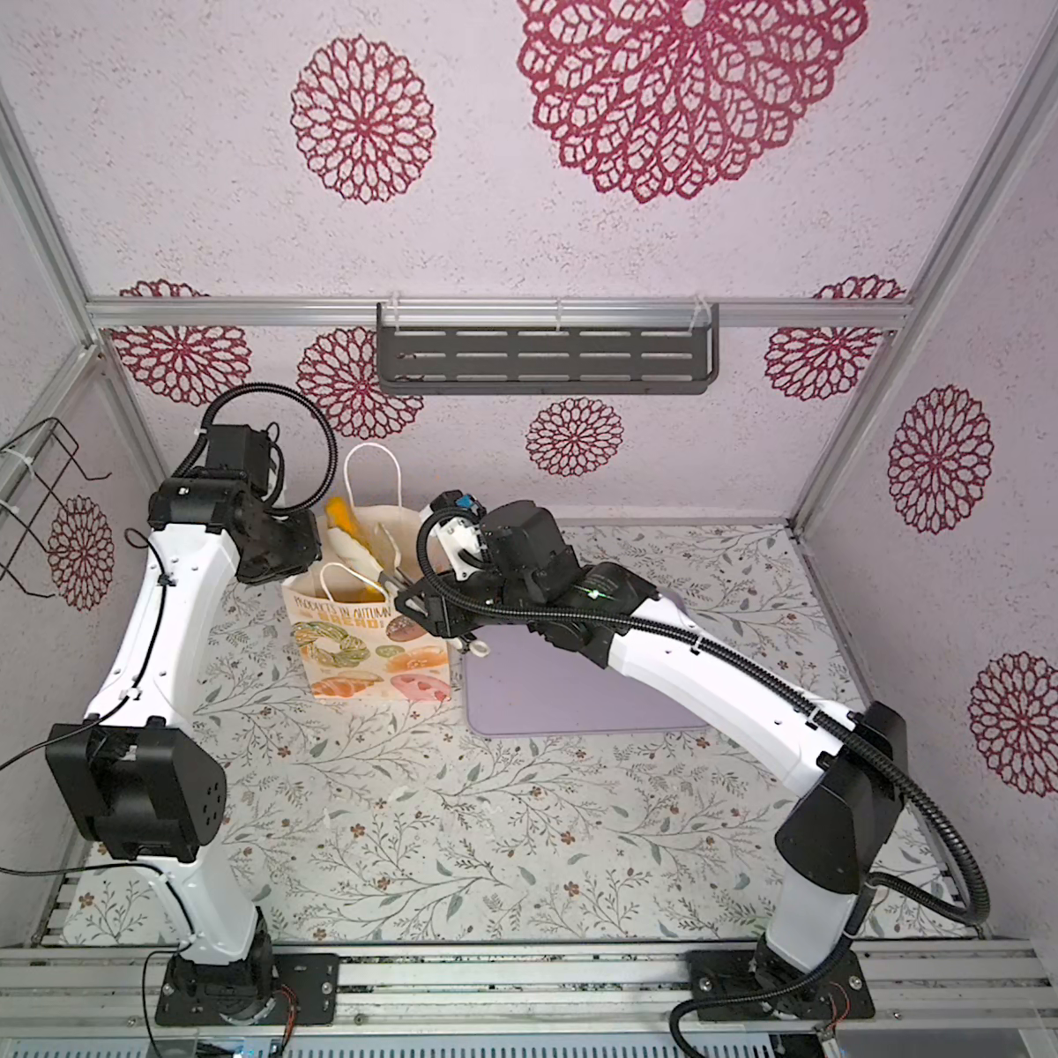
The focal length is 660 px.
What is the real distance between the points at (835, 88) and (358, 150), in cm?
56.3
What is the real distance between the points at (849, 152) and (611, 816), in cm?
89.6
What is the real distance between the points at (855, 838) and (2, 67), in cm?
113.5
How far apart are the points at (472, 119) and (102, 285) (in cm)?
55.7
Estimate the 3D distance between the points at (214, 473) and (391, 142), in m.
0.484
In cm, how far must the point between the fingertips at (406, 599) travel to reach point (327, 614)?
11.6
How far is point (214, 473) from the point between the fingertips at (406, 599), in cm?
24.7
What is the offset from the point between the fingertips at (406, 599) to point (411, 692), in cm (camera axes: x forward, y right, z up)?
23.6, -1.3, -14.6
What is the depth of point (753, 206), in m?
0.852
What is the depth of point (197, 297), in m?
0.943
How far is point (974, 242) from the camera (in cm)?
85.8
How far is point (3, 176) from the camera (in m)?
0.789
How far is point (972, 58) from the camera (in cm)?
74.2
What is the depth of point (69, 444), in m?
0.866
